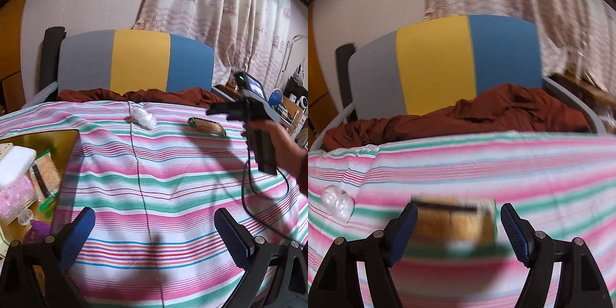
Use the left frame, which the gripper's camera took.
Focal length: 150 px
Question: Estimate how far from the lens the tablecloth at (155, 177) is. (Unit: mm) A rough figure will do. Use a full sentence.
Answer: In camera coordinates, the tablecloth at (155, 177) has a depth of 230 mm.

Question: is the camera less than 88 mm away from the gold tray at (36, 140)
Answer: No.

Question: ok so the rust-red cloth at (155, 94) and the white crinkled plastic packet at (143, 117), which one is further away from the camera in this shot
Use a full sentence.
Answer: Between the rust-red cloth at (155, 94) and the white crinkled plastic packet at (143, 117), the object deeper in the scene is the rust-red cloth.

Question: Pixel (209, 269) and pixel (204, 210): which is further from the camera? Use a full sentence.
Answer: When pixel (209, 269) and pixel (204, 210) are compared by camera distance, the farther is pixel (204, 210).

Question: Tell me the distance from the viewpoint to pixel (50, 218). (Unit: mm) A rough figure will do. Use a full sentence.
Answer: Relative to the camera, pixel (50, 218) sits at a depth of 146 mm.

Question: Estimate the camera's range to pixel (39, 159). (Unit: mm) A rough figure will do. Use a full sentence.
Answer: The depth of pixel (39, 159) is 200 mm.

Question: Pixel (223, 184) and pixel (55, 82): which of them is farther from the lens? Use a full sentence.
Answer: Of pixel (223, 184) and pixel (55, 82), the camera is farther from pixel (55, 82).

